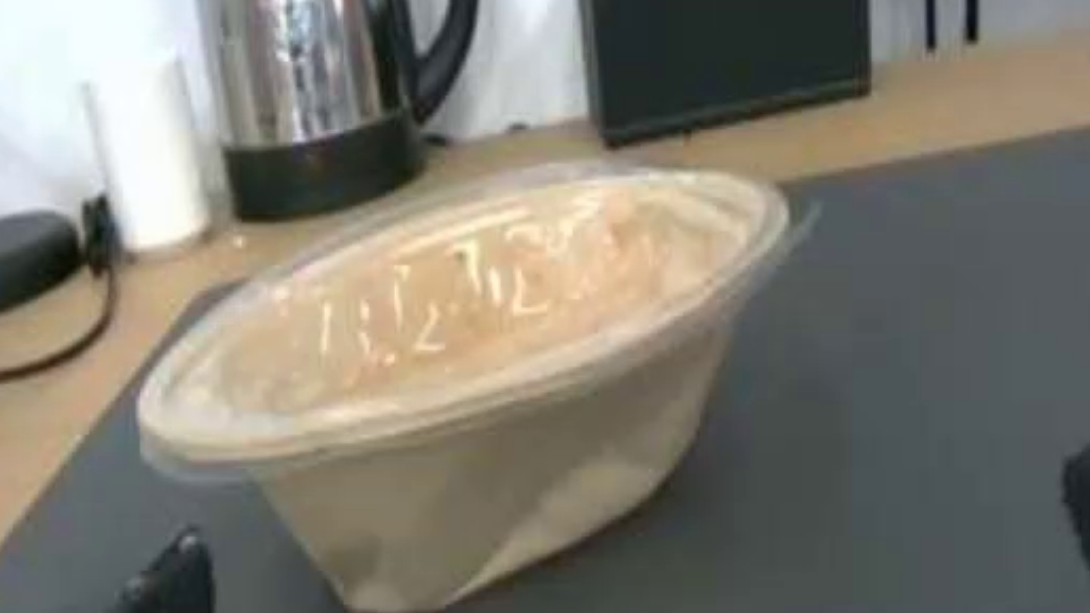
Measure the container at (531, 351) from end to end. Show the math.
Actual span ≈ 16.3 cm
Edges: (261, 486), (787, 224)
Span in the image = √((787 - 261)² + (486 - 224)²) = 588 px
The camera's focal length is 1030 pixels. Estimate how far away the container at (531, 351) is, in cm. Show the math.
Depth = focal length · actual span / span in the image = 1030 · 16.3 / 588 = 28.6 cm
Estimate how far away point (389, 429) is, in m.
0.254
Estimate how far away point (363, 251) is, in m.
0.380
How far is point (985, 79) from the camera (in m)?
0.730
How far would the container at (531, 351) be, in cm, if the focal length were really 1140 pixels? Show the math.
Depth = focal length · actual span / span in the image = 1140 · 16.3 / 588 = 31.6 cm
